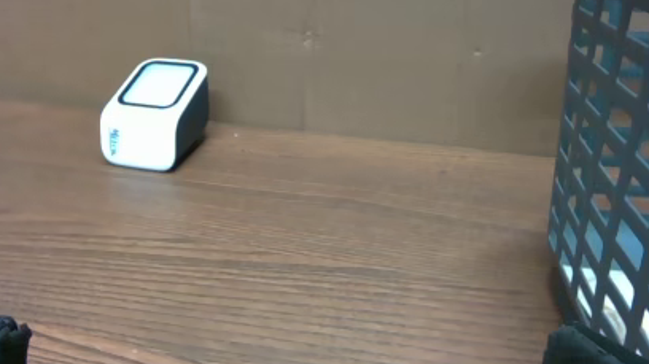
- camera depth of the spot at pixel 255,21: 0.606 m.
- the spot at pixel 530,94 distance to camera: 0.577 m.
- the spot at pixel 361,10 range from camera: 0.573 m.
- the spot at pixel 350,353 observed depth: 0.336 m.
